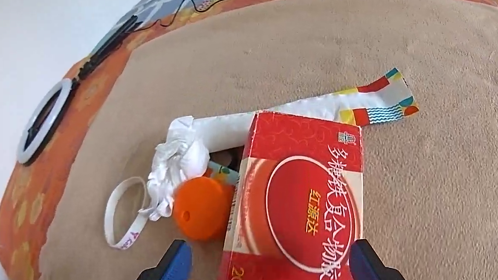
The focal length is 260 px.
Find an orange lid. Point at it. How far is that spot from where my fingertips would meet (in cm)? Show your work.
Where the fingertips would meet: pixel (273, 246), depth ≈ 12.9 cm
Orange lid: pixel (201, 210), depth ≈ 17.1 cm
Forward = object depth - fingertip depth = 17.1 - 12.9 = 4.2 cm
Right of the fingertips ≈ -4.8 cm
Down from the fingertips ≈ -1.2 cm
Straight-line distance = √(forward² + right² + down²) = √(4.2² + (-4.8)² + (-1.2)²) = 6.5 cm
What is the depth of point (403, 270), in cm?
14.1
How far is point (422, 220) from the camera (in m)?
0.15
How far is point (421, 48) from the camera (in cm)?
21.9
